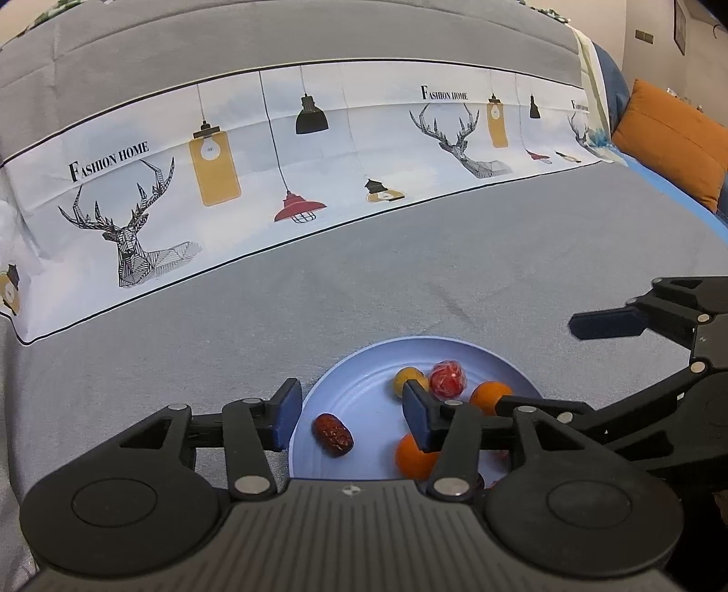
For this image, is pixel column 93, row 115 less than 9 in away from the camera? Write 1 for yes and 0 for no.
0

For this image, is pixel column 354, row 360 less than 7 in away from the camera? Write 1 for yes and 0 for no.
0

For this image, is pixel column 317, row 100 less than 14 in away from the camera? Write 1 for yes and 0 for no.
0

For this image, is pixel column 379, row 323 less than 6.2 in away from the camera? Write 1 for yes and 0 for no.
0

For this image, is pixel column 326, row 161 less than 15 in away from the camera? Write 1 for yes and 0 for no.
0

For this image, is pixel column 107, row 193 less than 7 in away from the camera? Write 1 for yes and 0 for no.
0

